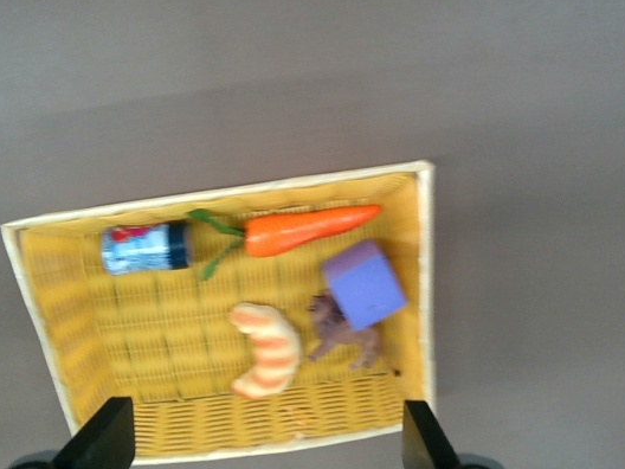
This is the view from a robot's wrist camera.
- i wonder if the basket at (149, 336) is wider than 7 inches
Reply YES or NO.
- YES.
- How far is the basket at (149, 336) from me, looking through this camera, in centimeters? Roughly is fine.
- The basket at (149, 336) has a depth from the camera of 52 centimeters.
